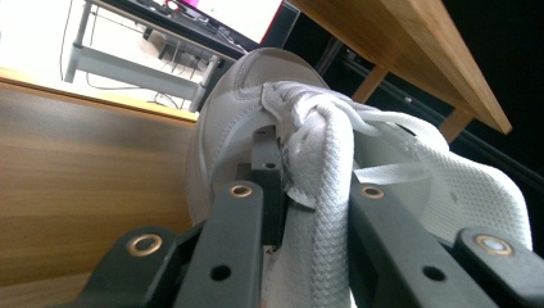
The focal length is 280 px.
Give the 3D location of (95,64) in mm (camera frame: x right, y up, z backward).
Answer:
(-962, 488, -1506)

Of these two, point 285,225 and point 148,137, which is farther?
point 148,137

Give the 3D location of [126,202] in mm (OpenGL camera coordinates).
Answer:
(-102, -34, -194)

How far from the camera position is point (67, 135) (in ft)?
0.71

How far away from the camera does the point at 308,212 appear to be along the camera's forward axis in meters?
0.09

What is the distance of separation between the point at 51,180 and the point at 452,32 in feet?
0.82

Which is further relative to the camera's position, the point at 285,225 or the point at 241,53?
the point at 241,53

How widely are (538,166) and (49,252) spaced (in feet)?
4.15

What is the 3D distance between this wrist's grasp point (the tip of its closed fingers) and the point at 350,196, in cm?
3.7

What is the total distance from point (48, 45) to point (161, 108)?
2010 millimetres

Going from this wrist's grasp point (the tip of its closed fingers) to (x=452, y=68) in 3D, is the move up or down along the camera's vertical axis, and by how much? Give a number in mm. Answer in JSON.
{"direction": "up", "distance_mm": 49}

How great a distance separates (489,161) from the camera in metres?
0.99

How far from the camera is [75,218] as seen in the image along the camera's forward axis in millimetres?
164

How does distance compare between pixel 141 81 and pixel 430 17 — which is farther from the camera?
pixel 141 81

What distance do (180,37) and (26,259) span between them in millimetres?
1081

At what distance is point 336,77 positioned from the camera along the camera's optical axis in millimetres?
1379

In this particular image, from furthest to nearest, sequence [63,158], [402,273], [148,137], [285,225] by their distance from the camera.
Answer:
[148,137], [63,158], [285,225], [402,273]

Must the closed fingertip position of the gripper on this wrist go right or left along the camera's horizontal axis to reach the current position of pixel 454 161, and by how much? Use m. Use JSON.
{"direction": "right", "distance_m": 0.057}

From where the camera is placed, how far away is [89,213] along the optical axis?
0.564 feet

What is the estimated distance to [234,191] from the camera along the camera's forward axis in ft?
0.26

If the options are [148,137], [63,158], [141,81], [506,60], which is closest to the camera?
[63,158]

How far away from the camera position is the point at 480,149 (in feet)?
3.32

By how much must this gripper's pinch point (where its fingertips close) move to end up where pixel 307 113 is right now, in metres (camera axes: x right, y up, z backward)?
(0.009, 0.012, -0.005)

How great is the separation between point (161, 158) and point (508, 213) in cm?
24.4

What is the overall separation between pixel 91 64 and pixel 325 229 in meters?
1.80

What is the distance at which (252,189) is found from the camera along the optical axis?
0.259 ft

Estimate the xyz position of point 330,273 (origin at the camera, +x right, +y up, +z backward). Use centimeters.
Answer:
(1.6, -3.2, -7.4)
